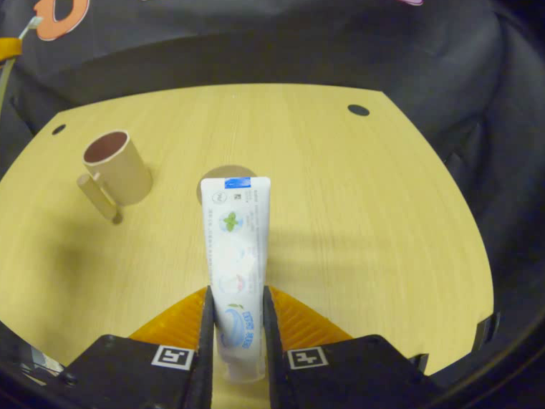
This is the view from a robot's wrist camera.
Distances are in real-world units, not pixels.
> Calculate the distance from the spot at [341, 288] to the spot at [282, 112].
0.385 m
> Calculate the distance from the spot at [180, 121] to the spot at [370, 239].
0.418 m
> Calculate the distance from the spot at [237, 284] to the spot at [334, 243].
0.167 m
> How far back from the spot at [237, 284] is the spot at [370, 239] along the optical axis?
0.144 m
